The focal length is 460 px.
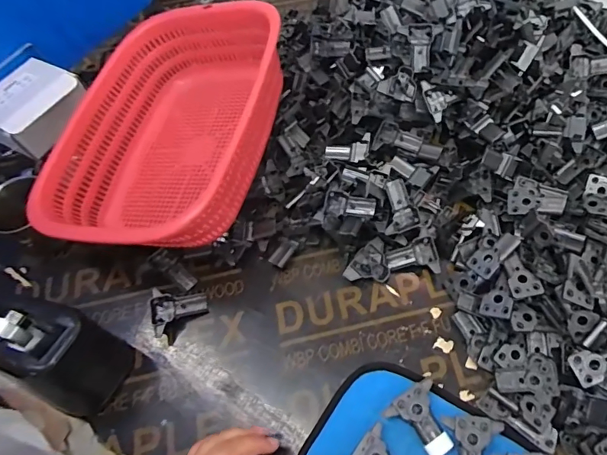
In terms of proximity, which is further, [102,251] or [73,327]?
[102,251]

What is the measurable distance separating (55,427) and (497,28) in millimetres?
669

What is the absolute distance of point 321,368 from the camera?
1.616 ft

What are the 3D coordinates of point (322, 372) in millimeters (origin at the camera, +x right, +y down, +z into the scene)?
(22, 154, 490)

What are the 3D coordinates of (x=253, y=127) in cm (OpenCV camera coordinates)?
(-5.4, -11.4, 53.3)

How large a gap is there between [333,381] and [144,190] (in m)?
0.358

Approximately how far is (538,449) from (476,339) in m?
0.116

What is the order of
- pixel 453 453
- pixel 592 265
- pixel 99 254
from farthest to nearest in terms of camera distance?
pixel 99 254 → pixel 592 265 → pixel 453 453

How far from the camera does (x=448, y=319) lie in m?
0.496

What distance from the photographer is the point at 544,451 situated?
0.415 metres

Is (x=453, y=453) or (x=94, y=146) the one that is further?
(x=94, y=146)

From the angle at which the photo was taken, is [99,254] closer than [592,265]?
No

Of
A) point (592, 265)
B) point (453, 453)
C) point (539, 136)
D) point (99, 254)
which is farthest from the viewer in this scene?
point (99, 254)

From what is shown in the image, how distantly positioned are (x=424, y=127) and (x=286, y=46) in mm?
252

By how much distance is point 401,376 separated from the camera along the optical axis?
478mm

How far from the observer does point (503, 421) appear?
1.424ft

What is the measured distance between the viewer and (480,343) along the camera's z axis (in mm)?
477

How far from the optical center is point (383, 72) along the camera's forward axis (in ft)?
1.997

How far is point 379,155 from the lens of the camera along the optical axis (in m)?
0.624

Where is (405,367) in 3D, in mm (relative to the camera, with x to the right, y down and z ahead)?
(109, 148, 480)

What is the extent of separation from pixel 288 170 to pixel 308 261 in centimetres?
12.1

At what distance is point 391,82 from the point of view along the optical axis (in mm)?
597

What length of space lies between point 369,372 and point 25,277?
436 millimetres
